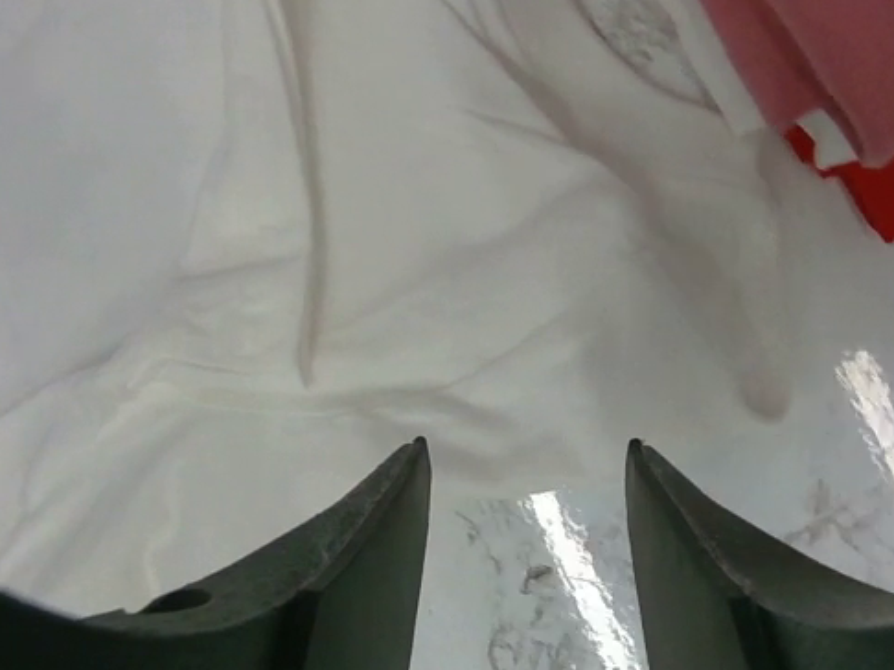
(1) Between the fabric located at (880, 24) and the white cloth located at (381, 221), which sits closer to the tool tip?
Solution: The fabric.
